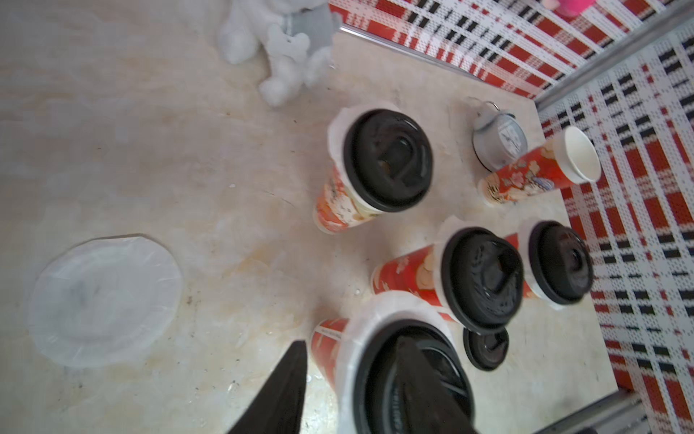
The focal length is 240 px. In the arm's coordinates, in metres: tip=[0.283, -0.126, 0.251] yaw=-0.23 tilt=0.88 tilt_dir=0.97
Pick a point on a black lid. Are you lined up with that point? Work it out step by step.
Black lid: at (389, 160)
Where the gripper would land if lowered straight down: (274, 318)
Gap right in the picture ≈ 0.058 m
Gap up in the picture ≈ 0.121 m
Picture right, in the arm's axes = (cos(yaw), sin(yaw)) = (cos(-0.23), sin(-0.23)) = (0.974, -0.228)
Picture up, in the arm's axes = (-sin(yaw), cos(yaw)) = (0.228, 0.974)
Move = gap right × picture right + gap up × picture up = 0.058 × (0.974, -0.228) + 0.121 × (0.228, 0.974) = (0.084, 0.105) m
New position = tip + move = (0.283, -0.126) + (0.084, 0.105) = (0.367, -0.021) m
Length of the move = √(0.084² + 0.105²) = 0.134 m
Lined up (within 0.02 m)? 0.134 ≥ 0.02, so no
